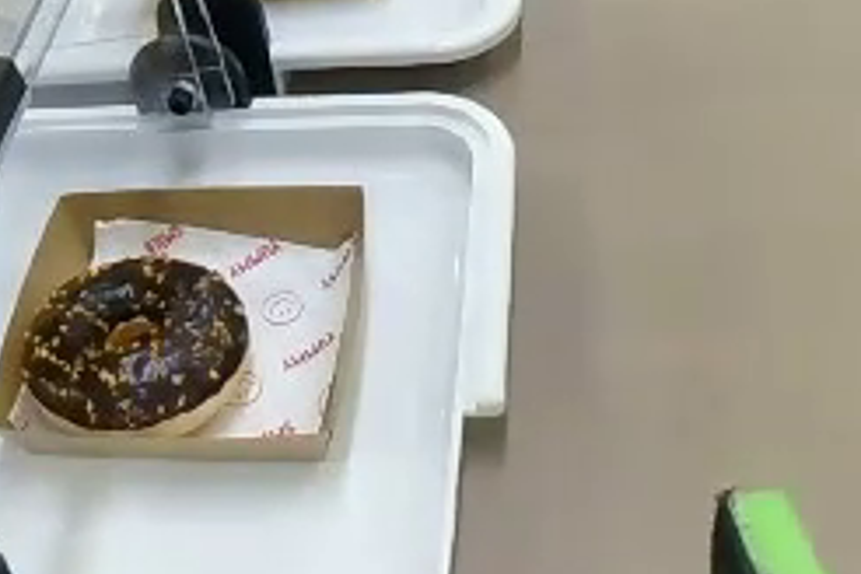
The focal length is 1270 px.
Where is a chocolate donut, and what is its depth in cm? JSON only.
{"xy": [134, 348], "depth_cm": 50.7}
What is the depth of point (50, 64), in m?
0.672
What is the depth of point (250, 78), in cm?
61.3
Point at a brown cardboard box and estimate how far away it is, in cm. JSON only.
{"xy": [274, 215], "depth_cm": 56.0}
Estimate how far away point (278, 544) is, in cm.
45.9
